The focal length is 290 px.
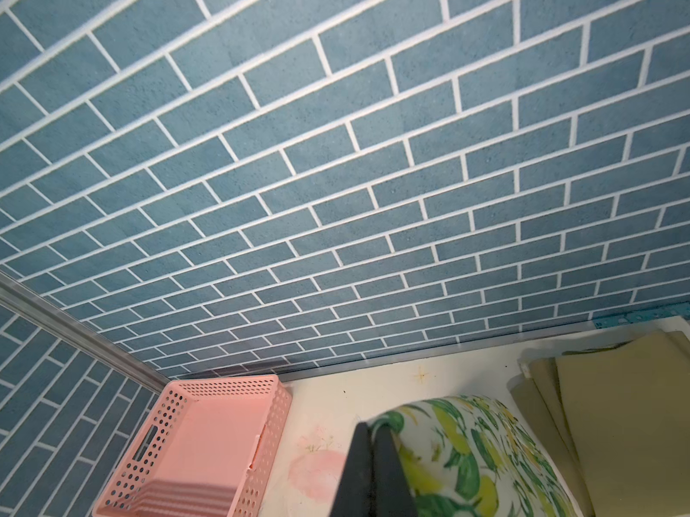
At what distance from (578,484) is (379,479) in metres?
0.47

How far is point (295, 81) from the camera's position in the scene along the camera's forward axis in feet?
1.10

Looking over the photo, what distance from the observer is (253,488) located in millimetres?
523

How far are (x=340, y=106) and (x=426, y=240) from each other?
22.0 centimetres

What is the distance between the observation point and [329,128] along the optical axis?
362mm

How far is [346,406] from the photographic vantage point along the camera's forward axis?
1.956 feet

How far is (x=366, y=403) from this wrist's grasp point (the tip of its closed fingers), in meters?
0.54

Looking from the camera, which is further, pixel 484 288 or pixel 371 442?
pixel 484 288

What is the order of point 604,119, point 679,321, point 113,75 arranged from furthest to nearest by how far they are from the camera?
point 679,321 → point 113,75 → point 604,119

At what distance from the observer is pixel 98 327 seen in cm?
69.5

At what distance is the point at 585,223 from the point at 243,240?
523 mm

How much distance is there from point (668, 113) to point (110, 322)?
3.254 feet

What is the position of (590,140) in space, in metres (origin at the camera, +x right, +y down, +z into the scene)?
(0.295, -0.133, 0.332)

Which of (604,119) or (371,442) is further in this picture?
(604,119)

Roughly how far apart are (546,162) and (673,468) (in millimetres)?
378

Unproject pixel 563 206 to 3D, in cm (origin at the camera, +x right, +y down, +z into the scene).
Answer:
(30.7, -6.9, 38.7)

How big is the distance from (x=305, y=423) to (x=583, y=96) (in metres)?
0.68

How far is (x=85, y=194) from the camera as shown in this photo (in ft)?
1.53

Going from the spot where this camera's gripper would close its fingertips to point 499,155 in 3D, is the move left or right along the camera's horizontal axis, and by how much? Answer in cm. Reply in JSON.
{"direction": "right", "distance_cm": 18.9}

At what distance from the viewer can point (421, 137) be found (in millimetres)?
355

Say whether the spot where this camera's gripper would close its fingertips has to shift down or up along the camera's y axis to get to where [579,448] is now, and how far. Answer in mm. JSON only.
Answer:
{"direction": "down", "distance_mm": 187}

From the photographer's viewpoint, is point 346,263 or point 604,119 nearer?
point 604,119

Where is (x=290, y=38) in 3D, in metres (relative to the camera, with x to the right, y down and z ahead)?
(-0.054, -0.210, 0.312)

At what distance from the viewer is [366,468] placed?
70mm

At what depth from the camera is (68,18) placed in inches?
12.88

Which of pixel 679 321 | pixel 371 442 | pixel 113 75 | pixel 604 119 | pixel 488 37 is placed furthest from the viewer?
pixel 679 321

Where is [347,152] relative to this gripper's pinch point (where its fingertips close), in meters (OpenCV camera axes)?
(-0.001, -0.179, 0.285)
